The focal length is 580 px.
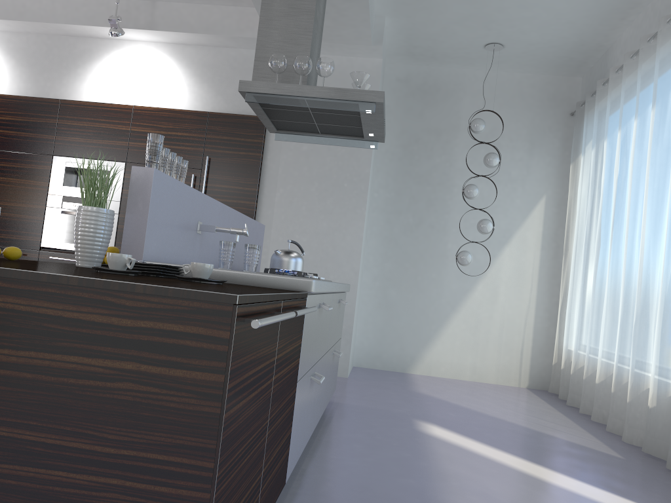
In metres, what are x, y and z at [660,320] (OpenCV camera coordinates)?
(2.14, 0.45, 3.82)

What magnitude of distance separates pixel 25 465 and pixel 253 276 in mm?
1201

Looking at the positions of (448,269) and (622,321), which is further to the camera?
(448,269)

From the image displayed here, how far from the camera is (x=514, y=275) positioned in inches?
254

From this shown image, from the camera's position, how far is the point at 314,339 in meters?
2.77

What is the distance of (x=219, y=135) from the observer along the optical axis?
19.3 feet

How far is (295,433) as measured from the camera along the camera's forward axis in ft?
8.02

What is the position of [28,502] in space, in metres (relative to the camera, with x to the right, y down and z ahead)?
(-0.68, 0.55, 1.28)

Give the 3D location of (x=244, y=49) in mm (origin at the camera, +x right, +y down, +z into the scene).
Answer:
(-936, -2085, 5993)

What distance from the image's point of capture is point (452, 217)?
6545 mm

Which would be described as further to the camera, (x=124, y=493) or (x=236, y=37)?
(x=236, y=37)

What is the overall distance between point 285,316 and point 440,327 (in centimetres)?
509

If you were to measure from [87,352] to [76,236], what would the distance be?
3.89 feet

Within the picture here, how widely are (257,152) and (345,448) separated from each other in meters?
3.46

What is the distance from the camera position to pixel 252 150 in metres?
5.85

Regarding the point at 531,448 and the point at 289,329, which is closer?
the point at 289,329

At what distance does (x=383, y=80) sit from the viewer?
6.40 meters

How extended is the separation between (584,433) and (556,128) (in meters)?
3.56

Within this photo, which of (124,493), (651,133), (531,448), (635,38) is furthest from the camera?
(635,38)

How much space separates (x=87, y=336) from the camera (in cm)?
129

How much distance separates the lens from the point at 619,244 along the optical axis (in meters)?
4.75

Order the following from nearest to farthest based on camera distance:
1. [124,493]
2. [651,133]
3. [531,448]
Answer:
[124,493], [531,448], [651,133]

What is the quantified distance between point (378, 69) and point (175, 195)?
12.2 feet
